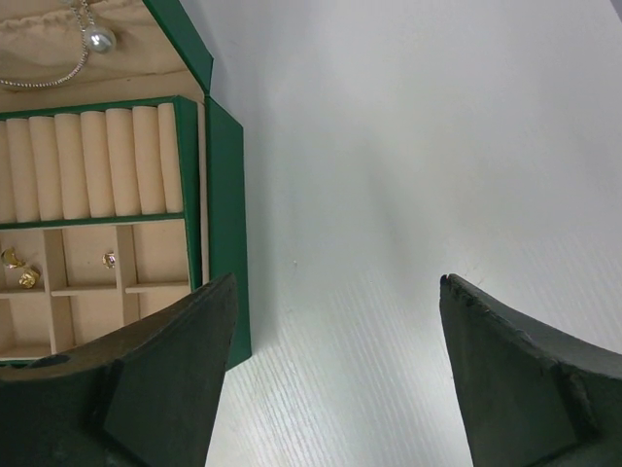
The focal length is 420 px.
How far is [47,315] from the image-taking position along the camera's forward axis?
0.919ft

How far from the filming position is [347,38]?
1.024 ft

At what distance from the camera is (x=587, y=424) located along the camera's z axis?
5.8 cm

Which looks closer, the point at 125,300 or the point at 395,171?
the point at 125,300

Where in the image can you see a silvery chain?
(19, 85)

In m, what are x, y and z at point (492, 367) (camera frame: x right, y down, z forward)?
(0.042, 0.031, 0.095)

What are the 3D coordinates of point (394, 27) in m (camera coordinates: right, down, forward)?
(0.062, -0.152, 0.305)

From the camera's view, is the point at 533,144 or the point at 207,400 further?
the point at 533,144

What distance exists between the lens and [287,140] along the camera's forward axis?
0.314 metres

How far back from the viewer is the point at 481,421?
4.02 inches

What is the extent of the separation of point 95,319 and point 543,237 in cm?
29.8

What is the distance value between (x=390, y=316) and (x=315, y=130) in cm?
14.4

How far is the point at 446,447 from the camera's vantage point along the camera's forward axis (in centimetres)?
27.1

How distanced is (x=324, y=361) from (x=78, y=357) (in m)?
0.229

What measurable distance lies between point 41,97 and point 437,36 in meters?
0.274

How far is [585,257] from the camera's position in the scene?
26.3 cm

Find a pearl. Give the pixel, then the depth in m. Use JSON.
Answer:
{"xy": [99, 39], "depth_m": 0.237}

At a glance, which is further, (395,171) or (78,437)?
(395,171)

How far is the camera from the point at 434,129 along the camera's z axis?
0.292m
